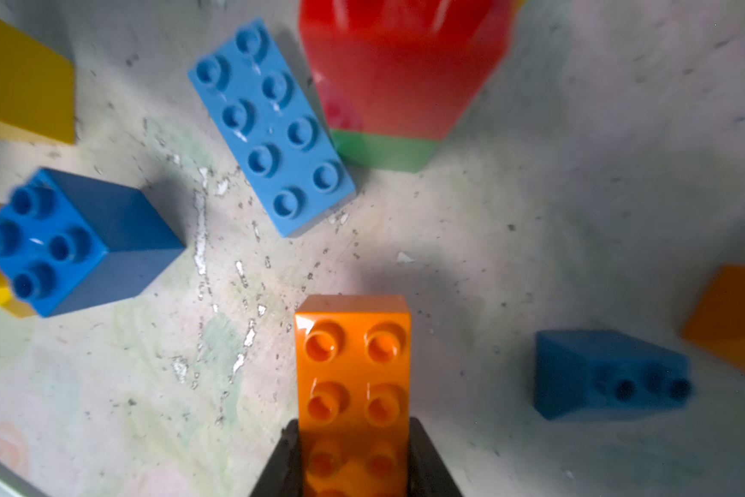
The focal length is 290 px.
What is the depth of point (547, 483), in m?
0.12
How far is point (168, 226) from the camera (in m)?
0.12
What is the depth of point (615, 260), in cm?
11.7
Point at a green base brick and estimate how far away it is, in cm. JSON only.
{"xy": [370, 150], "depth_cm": 9.7}
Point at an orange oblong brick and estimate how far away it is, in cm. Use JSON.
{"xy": [353, 341], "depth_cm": 7.7}
